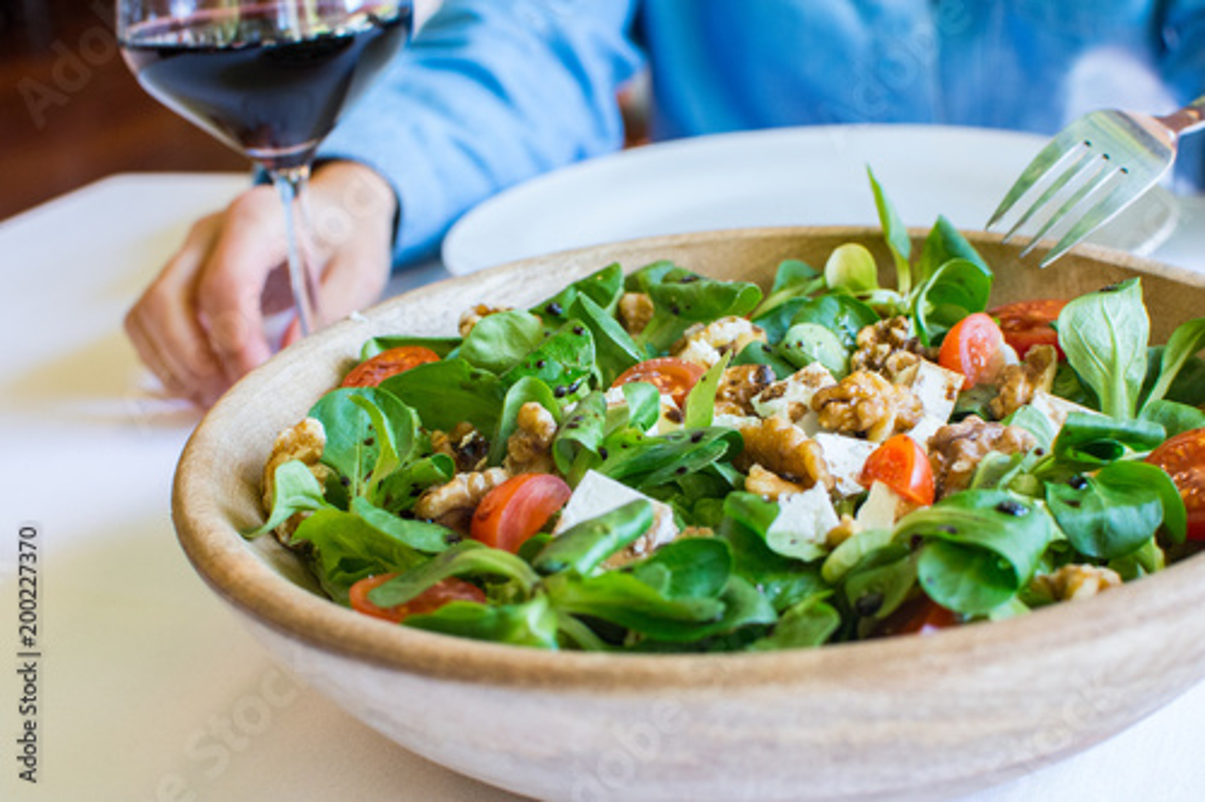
In real life, the white plate is about 0.305m long.
The feta cheese cube @ (610,499) and the glass stem differ in depth, and the closer of them is the feta cheese cube.
Measured along its longest side, the walnut piece @ (290,451) is about 0.033m.
The walnut piece @ (290,451) has a width of 0.017m.
Seen from the camera, of the white plate and the walnut piece @ (290,451) the further one is the white plate.
